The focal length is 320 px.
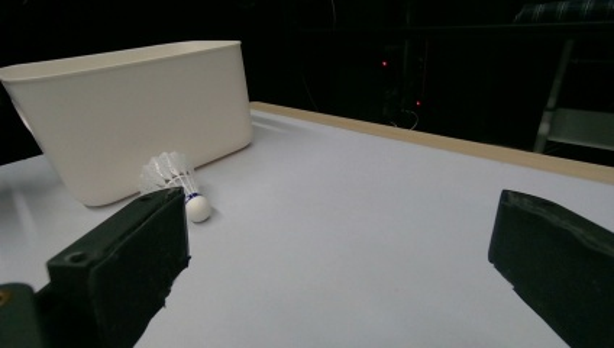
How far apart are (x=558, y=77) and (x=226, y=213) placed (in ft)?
4.654

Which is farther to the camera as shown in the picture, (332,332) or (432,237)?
(432,237)

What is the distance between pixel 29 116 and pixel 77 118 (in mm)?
39

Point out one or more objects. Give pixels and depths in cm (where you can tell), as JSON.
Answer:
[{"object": "shuttlecock", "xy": [174, 183]}, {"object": "bin", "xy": [132, 109], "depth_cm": 34.0}]

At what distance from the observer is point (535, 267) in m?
0.069

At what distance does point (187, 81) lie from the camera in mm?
373

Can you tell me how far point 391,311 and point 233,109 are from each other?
0.329 meters

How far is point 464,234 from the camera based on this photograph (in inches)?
10.52

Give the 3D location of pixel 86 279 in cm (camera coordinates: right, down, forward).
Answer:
(-3.9, 1.9, 5.5)

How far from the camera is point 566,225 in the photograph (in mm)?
61

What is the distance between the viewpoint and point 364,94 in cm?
158.2

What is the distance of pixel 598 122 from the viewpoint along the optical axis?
3.917 feet

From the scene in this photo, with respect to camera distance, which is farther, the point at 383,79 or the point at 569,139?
the point at 383,79

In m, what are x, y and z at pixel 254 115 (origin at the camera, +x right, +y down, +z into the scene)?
(-0.105, -0.118, 0.633)

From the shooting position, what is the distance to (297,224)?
30.2cm

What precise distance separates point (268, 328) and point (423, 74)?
1.691 metres

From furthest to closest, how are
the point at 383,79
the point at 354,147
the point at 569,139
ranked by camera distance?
1. the point at 383,79
2. the point at 569,139
3. the point at 354,147

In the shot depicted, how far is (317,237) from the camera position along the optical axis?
0.282m
